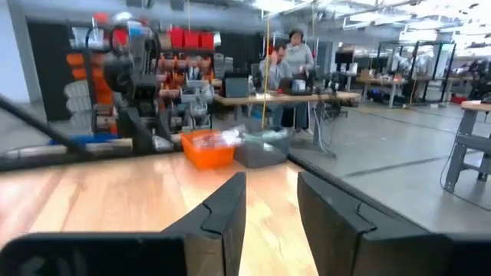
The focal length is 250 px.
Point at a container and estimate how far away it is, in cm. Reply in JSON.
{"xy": [261, 152], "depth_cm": 61.5}
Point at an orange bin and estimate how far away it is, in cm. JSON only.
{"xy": [209, 158], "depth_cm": 60.2}
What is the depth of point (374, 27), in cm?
534.3
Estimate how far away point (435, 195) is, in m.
2.244
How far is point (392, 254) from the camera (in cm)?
4.7
